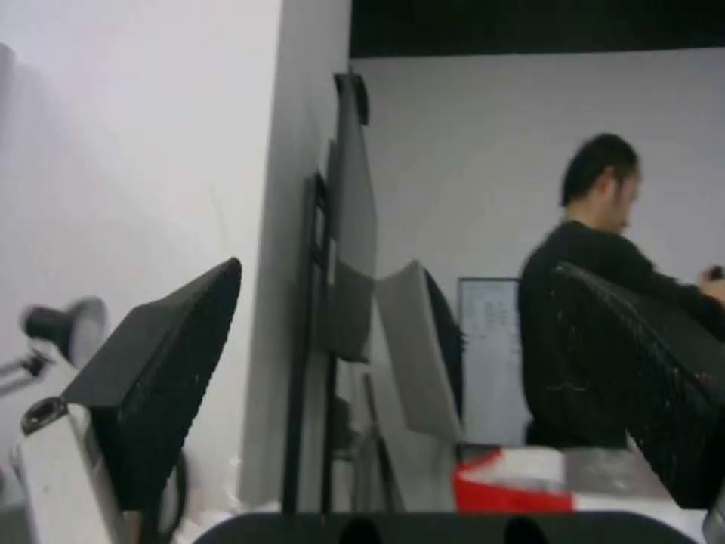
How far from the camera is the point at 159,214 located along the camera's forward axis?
1029 mm

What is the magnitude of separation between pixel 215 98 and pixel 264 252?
39.1 cm

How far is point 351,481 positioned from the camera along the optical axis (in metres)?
2.019

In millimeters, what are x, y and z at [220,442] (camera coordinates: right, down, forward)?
(-355, 318, 905)

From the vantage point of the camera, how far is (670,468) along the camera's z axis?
0.253ft

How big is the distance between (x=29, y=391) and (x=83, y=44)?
82.1 cm

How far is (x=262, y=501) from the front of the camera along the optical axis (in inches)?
39.71

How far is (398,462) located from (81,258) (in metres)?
2.614

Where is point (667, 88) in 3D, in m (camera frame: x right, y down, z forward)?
(2.726, -1.228, 3.248)

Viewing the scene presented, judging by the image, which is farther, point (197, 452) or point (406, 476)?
point (406, 476)

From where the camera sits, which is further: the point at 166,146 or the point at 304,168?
the point at 304,168

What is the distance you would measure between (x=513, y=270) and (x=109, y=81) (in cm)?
292.4

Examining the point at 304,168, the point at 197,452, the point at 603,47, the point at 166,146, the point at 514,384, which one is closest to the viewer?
the point at 197,452

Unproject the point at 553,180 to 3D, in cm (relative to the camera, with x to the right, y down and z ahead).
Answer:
(169.1, -60.9, 324.4)

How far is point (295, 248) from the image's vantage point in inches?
48.67

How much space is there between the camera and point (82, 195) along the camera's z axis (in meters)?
1.067

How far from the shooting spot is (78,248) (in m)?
1.035

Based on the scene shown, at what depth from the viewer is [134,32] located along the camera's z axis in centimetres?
116.4

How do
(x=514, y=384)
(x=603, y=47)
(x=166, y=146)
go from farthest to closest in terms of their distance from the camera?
(x=603, y=47) > (x=514, y=384) > (x=166, y=146)

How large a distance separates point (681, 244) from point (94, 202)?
3954mm

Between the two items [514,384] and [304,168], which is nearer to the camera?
[304,168]

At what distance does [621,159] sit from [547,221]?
2125mm

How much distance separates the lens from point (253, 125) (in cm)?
106.2
